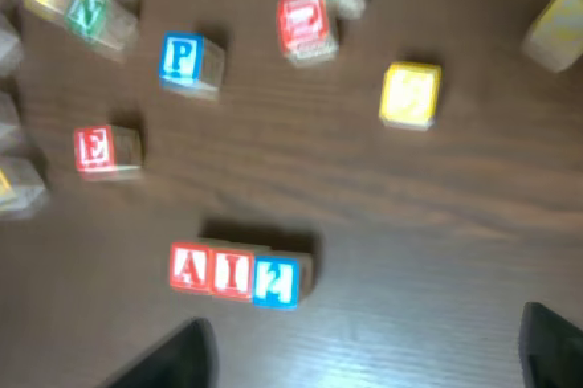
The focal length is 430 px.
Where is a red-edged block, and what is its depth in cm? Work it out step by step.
Pixel: (93, 137)
Edge pixels: (92, 128), (96, 172)
Apparent size = sqrt((96 - 92)^2 + (172 - 128)^2) = 44 px
Real size: about 3.2 cm
Depth = focal length * real size / apparent size = 430 * 3.2 / 44 = 31.3 cm
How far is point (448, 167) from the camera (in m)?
0.279
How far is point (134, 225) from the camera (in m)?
0.326
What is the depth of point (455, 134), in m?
0.278
